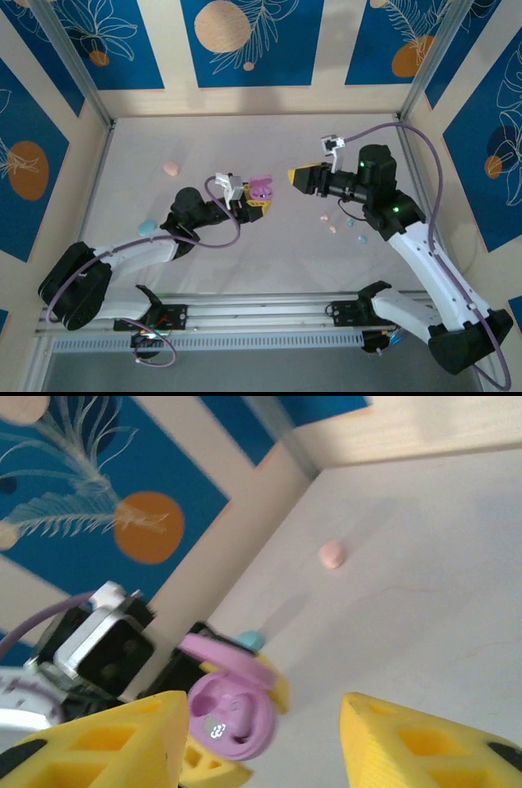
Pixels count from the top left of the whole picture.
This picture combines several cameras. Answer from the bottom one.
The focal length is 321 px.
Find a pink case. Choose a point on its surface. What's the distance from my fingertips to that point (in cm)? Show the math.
Where the fingertips would meet: pixel (264, 707), depth ≈ 9.4 cm
Pink case: pixel (232, 714), depth ≈ 17.2 cm
Forward = object depth − fingertip depth = 17.2 − 9.4 = 7.8 cm
Right of the fingertips ≈ -1.5 cm
Down from the fingertips ≈ 3.3 cm
Total distance = √(forward² + right² + down²) = √(7.8² + (-1.5)² + 3.3²) = 8.6 cm
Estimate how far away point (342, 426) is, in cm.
72.6
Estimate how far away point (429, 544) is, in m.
0.504
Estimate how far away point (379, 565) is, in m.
0.548
